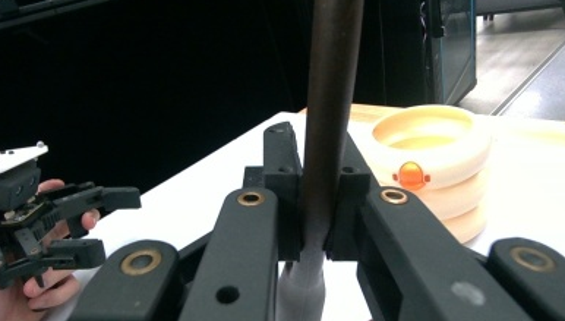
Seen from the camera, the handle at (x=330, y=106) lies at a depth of 6.8 centimetres.
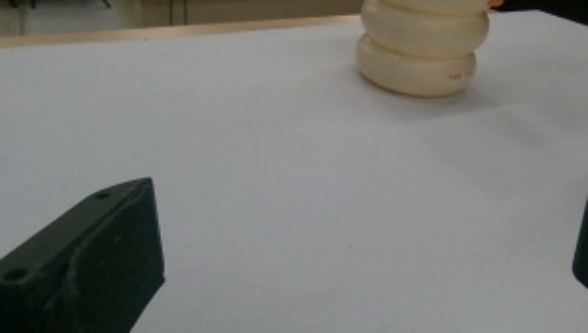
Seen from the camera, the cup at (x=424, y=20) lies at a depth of 30.5 centimetres.
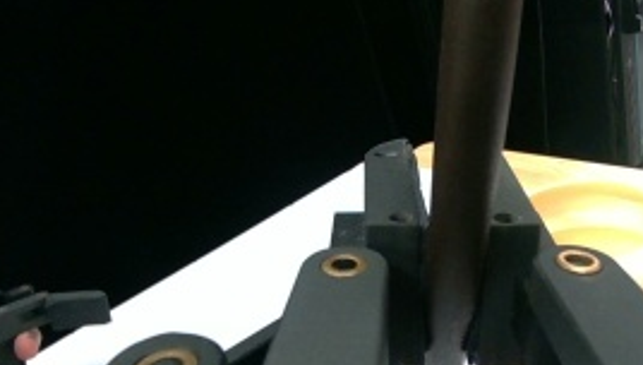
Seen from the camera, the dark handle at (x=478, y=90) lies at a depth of 6.5 centimetres.
